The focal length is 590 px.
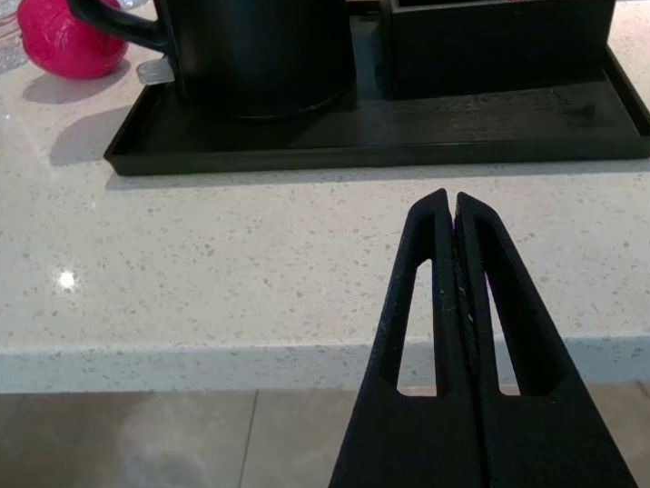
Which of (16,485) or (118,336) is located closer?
(118,336)

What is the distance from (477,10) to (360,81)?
0.334ft

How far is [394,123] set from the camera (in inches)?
16.31

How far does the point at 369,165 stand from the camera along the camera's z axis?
0.39m

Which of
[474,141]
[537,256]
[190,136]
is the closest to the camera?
[537,256]

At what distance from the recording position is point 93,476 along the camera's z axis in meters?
1.19

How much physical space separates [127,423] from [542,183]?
1122 millimetres

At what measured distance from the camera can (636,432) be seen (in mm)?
1056

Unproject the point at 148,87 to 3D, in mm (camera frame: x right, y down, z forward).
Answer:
(-130, -117, 461)

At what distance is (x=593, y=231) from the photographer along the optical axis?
1.056 feet

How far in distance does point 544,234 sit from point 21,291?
29.5 cm

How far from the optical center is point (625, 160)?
359 mm

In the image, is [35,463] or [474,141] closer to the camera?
[474,141]

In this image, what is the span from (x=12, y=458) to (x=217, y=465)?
418 mm

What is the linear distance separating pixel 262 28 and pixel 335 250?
0.16 m

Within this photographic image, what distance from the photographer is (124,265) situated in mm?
353

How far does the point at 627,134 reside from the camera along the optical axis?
0.37m

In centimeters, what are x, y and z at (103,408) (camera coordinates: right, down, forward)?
(-45.7, 34.3, 129.4)

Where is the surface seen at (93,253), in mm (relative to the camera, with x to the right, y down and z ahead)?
(-134, 5, 364)

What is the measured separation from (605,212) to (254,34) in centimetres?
25.2

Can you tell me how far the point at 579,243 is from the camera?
1.040 ft

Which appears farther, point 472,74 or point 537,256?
point 472,74

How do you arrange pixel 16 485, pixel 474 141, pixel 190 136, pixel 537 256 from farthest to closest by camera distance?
pixel 16 485 > pixel 190 136 > pixel 474 141 > pixel 537 256
